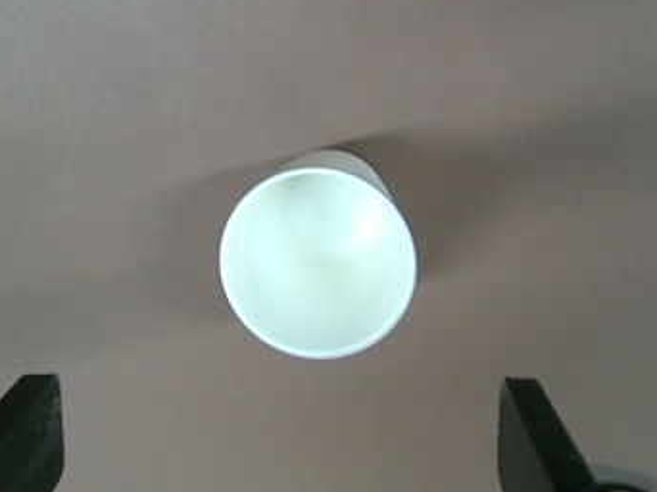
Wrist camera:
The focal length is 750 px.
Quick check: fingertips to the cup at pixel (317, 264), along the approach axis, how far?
Looks like 18.9 centimetres.
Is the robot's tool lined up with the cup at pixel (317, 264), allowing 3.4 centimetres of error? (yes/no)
yes
